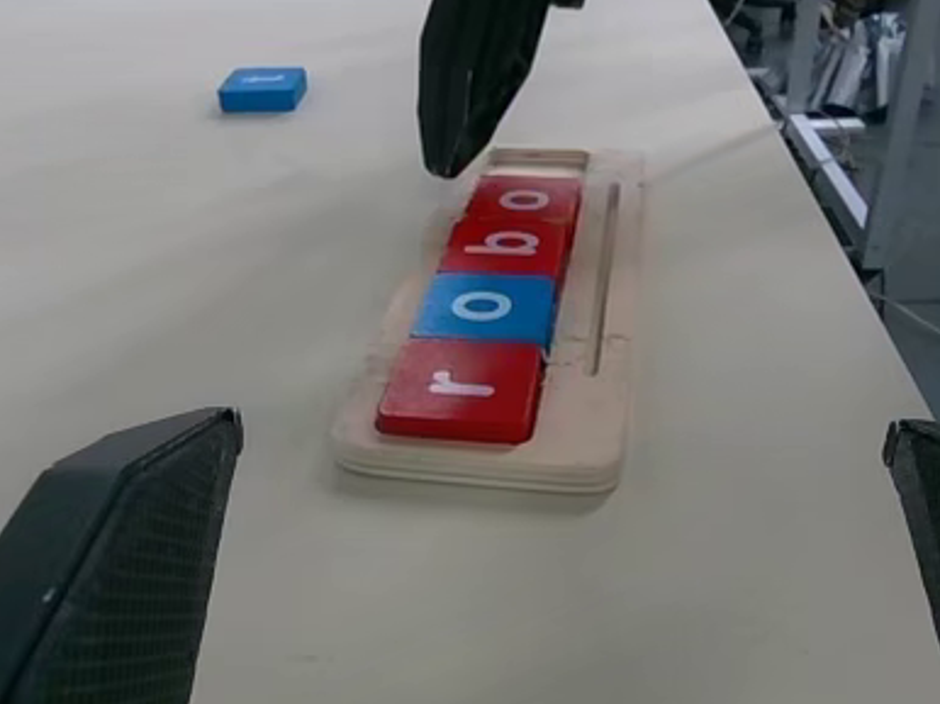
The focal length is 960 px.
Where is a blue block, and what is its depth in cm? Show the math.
Pixel: (478, 308)
Endpoints: (424, 302), (553, 312)
Size in the image = √((553 - 424)² + (312 - 302)²) = 129 px
Real size ≈ 3.1 cm
Depth = focal length × real size / size in the image = 960 × 3.1 / 129 = 23.1 cm
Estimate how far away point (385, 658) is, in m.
0.15
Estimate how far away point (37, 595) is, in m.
0.06
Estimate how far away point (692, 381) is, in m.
0.22
